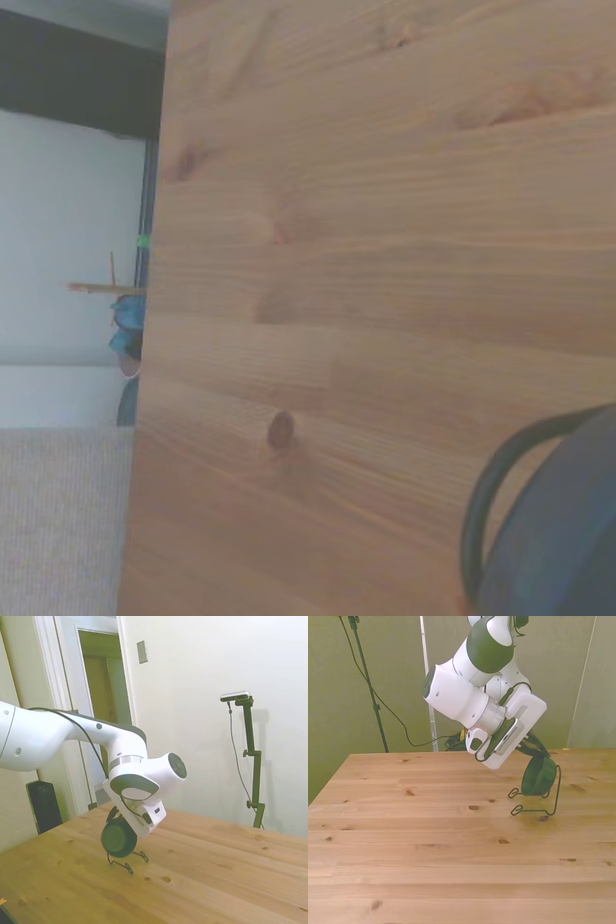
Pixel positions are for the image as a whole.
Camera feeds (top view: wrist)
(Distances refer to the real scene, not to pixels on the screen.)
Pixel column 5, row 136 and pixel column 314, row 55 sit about 165.7 cm from each other.
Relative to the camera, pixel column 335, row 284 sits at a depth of 43.2 cm.
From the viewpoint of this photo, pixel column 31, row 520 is 59.7 cm away.
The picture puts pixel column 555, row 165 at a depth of 32.6 cm.
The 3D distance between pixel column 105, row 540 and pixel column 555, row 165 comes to 44.7 cm.
